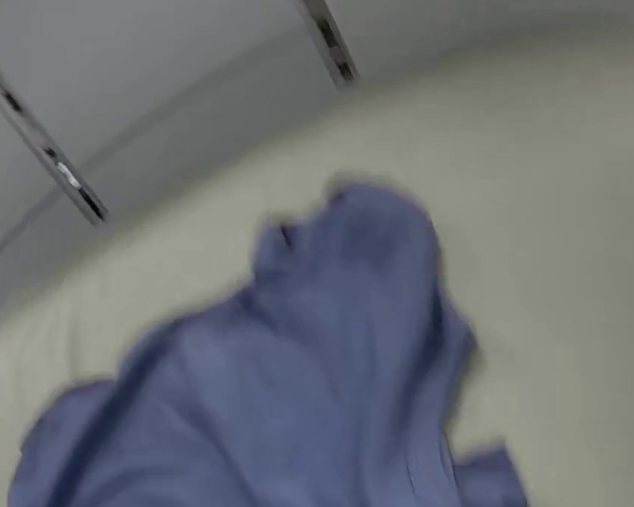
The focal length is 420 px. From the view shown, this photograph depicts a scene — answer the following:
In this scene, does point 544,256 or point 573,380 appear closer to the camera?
point 573,380

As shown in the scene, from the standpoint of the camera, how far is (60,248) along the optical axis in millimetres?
1591

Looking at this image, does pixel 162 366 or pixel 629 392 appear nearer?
pixel 629 392

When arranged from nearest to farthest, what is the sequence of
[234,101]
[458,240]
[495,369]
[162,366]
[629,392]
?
1. [629,392]
2. [495,369]
3. [458,240]
4. [162,366]
5. [234,101]

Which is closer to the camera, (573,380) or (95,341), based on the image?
(573,380)

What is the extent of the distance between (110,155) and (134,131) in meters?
0.129

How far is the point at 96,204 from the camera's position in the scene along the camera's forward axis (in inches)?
60.27

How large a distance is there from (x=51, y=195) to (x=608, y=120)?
1.714 meters

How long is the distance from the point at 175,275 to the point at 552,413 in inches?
19.19

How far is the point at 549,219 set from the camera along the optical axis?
1.071 feet

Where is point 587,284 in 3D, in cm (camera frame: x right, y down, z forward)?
(18.9, 1.2, 26.1)

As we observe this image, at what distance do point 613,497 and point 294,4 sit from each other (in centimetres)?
143.5

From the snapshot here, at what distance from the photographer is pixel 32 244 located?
5.127 feet

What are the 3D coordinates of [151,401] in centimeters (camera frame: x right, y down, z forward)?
(-16.2, 13.2, 37.2)

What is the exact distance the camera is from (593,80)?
51.0 centimetres

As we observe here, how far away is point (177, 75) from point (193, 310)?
115.7 centimetres

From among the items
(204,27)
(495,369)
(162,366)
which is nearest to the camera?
(495,369)

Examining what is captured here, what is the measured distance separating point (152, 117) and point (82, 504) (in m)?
1.331

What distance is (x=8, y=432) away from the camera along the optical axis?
0.497m

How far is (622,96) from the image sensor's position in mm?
445

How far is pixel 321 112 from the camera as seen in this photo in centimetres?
86.3

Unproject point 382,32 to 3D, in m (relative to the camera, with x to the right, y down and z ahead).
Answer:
(0.187, -0.727, 1.278)

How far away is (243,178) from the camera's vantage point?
29.00 inches
